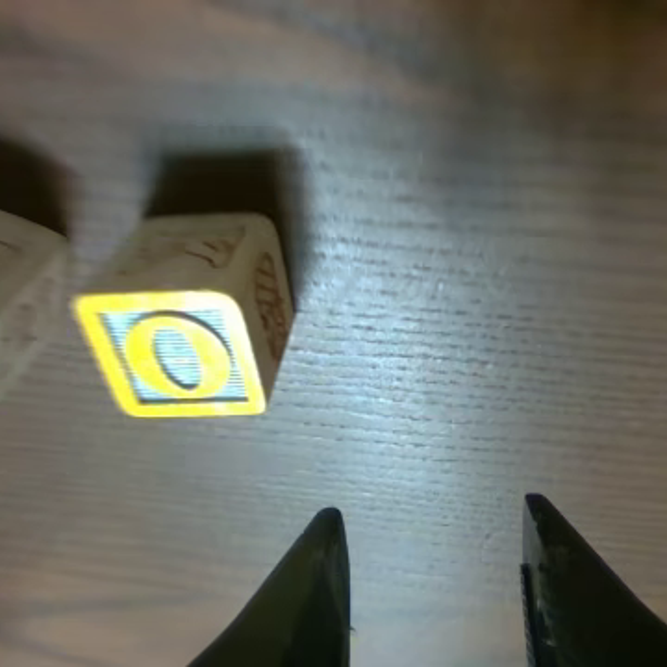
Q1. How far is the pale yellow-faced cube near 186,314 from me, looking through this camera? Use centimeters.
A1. Depth: 10.5 centimeters.

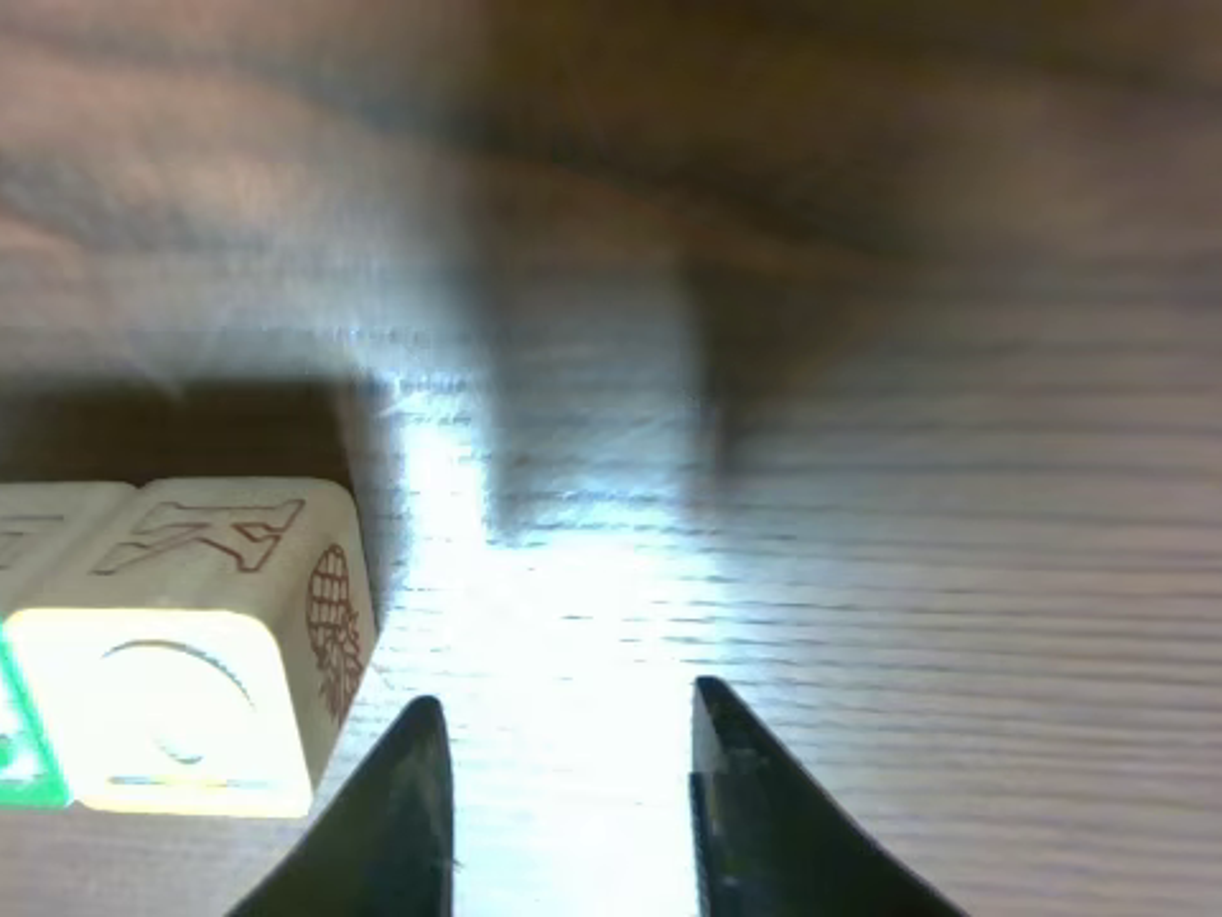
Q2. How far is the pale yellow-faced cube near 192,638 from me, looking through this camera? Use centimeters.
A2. Depth: 8.8 centimeters.

